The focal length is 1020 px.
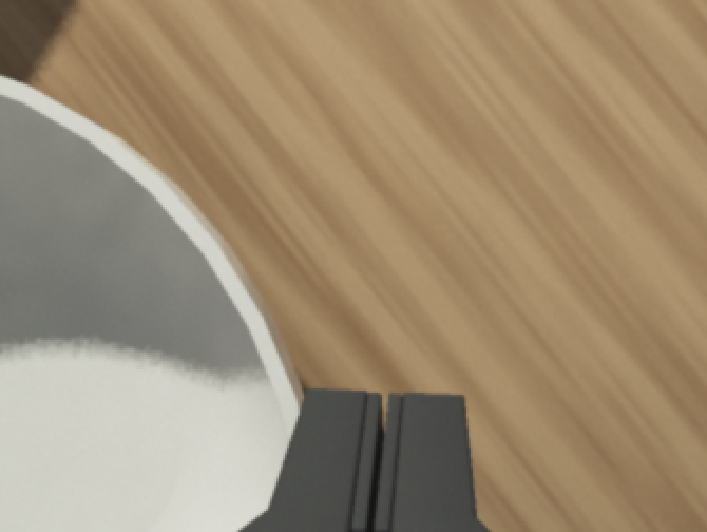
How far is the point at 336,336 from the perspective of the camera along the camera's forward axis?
0.720 ft

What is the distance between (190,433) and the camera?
0.230 meters

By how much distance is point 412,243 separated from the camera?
0.690ft

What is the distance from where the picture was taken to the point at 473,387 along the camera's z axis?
21.1cm

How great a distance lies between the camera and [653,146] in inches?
7.52

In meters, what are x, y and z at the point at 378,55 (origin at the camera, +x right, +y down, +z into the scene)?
(0.005, -0.043, 0.206)

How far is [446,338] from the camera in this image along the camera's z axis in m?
0.212

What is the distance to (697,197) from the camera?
0.624 ft

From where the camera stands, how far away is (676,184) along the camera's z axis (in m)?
0.191

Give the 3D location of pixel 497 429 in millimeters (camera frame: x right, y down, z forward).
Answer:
(30, 34, 211)

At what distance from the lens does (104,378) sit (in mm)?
234
